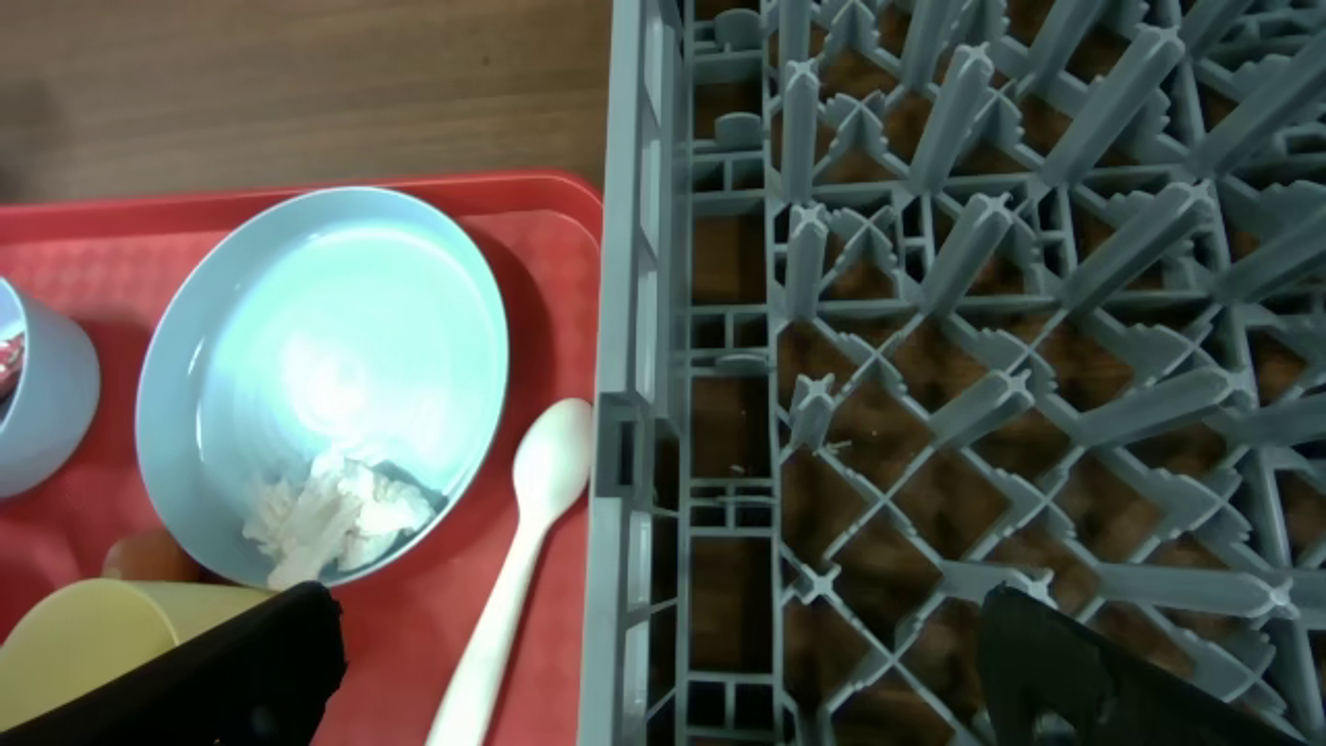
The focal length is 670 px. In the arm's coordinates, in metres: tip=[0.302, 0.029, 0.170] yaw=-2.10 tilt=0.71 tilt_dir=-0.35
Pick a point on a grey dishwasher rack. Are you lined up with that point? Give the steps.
Grey dishwasher rack: pixel (935, 311)
Where the gripper would land if lowered vertically: (725, 576)
Error right in the image: about 0.084 m
Error up in the image: about 0.099 m
Image right, in the arm's axes = (cos(yaw), sin(yaw)) = (cos(-2.10), sin(-2.10)) = (-0.505, -0.863)
Image up, in the arm's axes = (-sin(yaw), cos(yaw)) = (0.863, -0.505)
Move = error right * image right + error up * image up = 0.084 * (-0.505, -0.863) + 0.099 * (0.863, -0.505) = (0.043, -0.122) m
Target = tip + move = (0.302, 0.029) + (0.043, -0.122) = (0.345, -0.093) m
Distance to move = sqrt(0.043^2 + (-0.122)^2) = 0.129 m
Lined up (within 0.02 m)? 0.129 >= 0.02, so no
